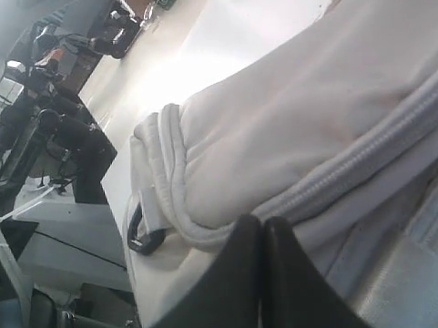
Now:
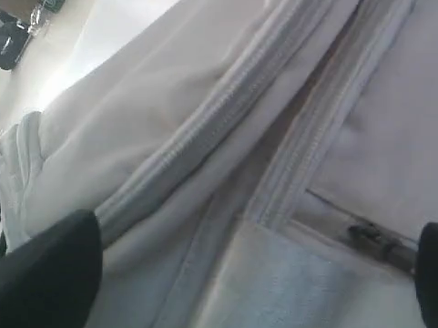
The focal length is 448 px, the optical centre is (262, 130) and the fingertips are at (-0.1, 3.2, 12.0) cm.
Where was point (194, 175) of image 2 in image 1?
[362, 186]
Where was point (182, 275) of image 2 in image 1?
[329, 281]
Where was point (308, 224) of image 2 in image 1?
out of view
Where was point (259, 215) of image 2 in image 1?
[421, 235]
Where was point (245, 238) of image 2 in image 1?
[403, 255]
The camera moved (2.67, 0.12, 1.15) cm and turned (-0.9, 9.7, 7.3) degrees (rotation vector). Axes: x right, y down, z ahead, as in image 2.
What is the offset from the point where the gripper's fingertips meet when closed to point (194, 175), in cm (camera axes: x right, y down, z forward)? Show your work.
In image 1: (362, 186)
Lens distortion: small
With the camera's turn undone = (362, 186) rotated by (0.9, -9.7, -7.3) degrees = (290, 170)
Disparity in x = 290 − 194 = 96 px
Pixels from centre = 290 − 262 = 28 px
Depth = (focal length × move right − pixels from centre × move ahead) ÷ disparity = (448 × 2.67 − 28 × 1.15) ÷ 96 = (1196.16 − 32.2) ÷ 96 = 1163.96 ÷ 96 = 12.1 cm
Right of the camera = (x − centre x) × depth ÷ focal length = (194 − 262) × 12.1 ÷ 448 = -1.8 cm
Down from the camera = (y − centre y) × depth ÷ focal length = (175 − 130) × 12.1 ÷ 448 = 1.2 cm
Offset = (right, down, depth) − fingertips = (-1.8, 1.2, 12.1) − (-0.1, 3.2, 12.0) = (-1.7, -2.0, 0.1) cm
Is that point where the fingertips would close? maybe
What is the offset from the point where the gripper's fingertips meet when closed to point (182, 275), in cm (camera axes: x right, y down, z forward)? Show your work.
In image 1: (329, 281)
Lens distortion: small
With the camera's turn undone = (329, 281) rotated by (0.9, -9.7, -7.3) degrees = (271, 266)
Disparity in x = 271 − 182 = 89 px
Pixels from centre = 271 − 262 = 9 px
Depth = (focal length × move right − pixels from centre × move ahead) ÷ disparity = (448 × 2.67 − 9 × 1.15) ÷ 89 = (1196.16 − 10.35) ÷ 89 = 1185.81 ÷ 89 = 13.3 cm
Right of the camera = (x − centre x) × depth ÷ focal length = (182 − 262) × 13.3 ÷ 448 = -2.4 cm
Down from the camera = (y − centre y) × depth ÷ focal length = (275 − 130) × 13.3 ÷ 448 = 4.3 cm
Offset = (right, down, depth) − fingertips = (-2.4, 4.3, 13.3) − (-0.1, 3.2, 12.0) = (-2.3, 1.1, 1.3) cm
Is that point where the fingertips would close? maybe
